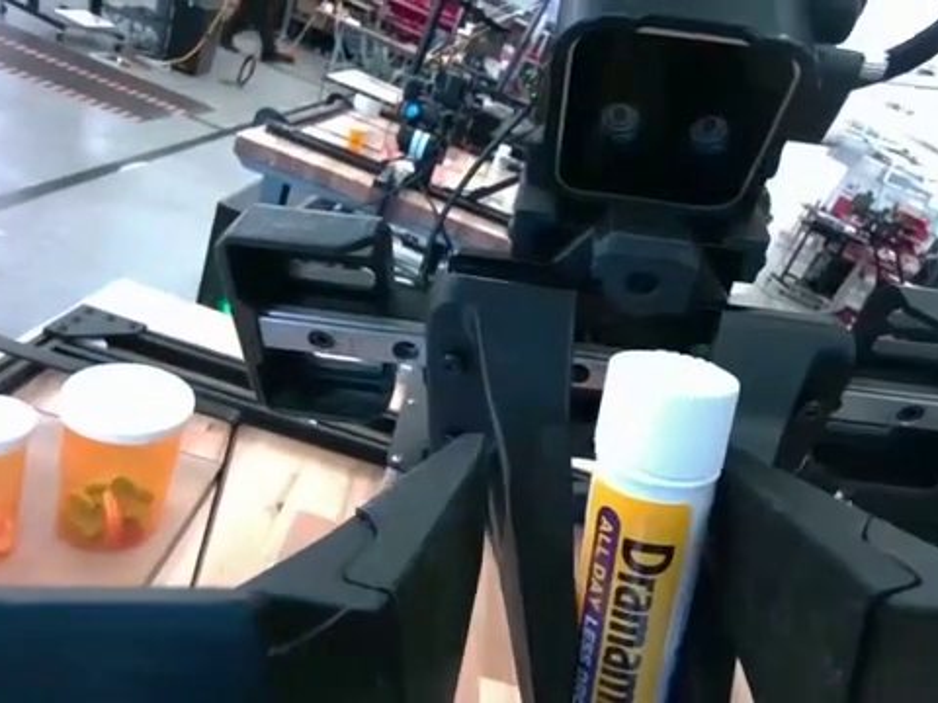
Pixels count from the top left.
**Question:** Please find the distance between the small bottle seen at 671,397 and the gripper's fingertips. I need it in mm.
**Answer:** 29 millimeters

